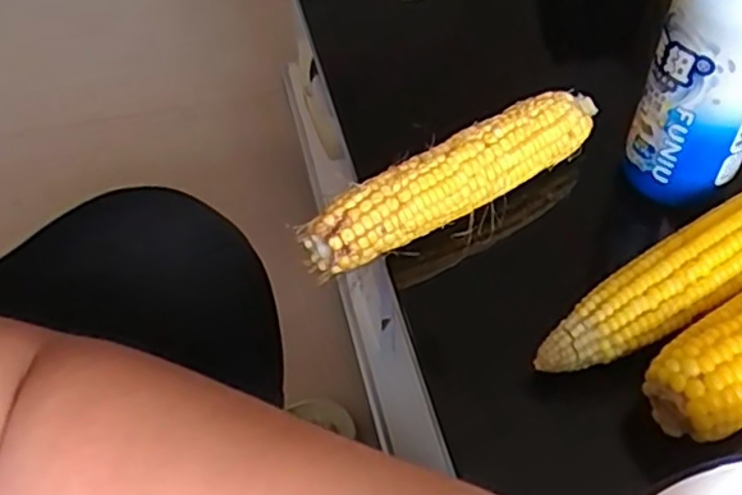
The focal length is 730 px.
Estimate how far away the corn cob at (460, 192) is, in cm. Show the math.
Edges: (305, 261), (598, 108)
Actual size: about 18.9 cm
Apparent size = sqrt((598 - 305)^2 + (261 - 108)^2) = 331 px
Depth = focal length * actual size / apparent size = 730 * 18.9 / 331 = 41.7 cm
